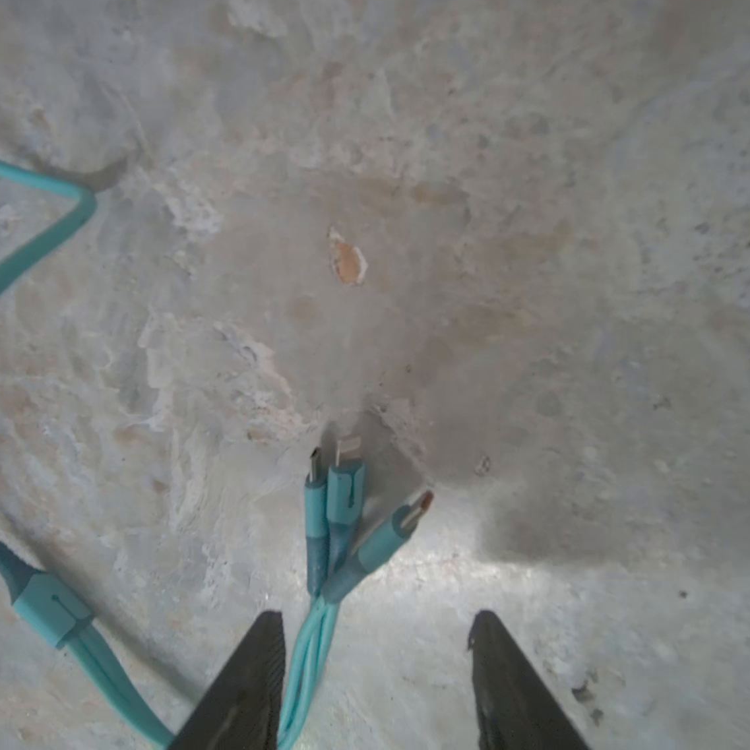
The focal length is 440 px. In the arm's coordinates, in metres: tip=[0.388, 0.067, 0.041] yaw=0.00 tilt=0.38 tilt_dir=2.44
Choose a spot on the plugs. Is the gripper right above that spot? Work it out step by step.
Plugs: at (343, 499)
Where the gripper would land: (405, 563)
Offset right in the image ≈ -0.015 m
Offset up in the image ≈ 0.018 m
Image right, in the arm's axes = (cos(yaw), sin(yaw)) = (cos(0.00), sin(0.00)) = (1.000, 0.000)
Image up, in the arm's axes = (-sin(yaw), cos(yaw)) = (0.000, 1.000)
Move = offset right · image right + offset up · image up = -0.015 · (1.000, 0.000) + 0.018 · (0.000, 1.000) = (-0.015, 0.018) m
Target = tip + move = (0.388, 0.067) + (-0.015, 0.018) = (0.373, 0.085) m
Distance to move = √((-0.015)² + 0.018²) = 0.023 m
Lined up (within 0.02 m)? 0.023 ≥ 0.02, so no
